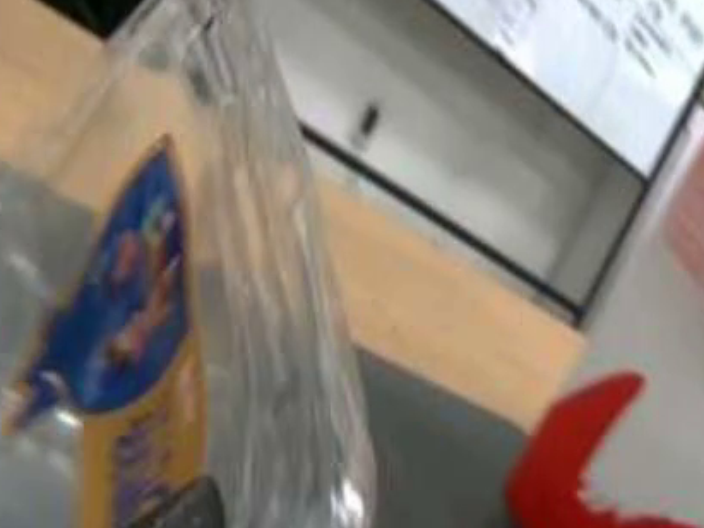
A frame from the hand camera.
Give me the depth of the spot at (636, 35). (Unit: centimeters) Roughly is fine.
Approximately 285 cm.
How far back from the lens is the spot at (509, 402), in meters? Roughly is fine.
Approximately 0.58 m.
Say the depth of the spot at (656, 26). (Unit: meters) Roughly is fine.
Approximately 2.85 m.
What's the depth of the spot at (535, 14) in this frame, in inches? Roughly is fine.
Approximately 109 in.
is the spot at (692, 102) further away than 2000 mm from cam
Yes.
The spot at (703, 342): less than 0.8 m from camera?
Yes.
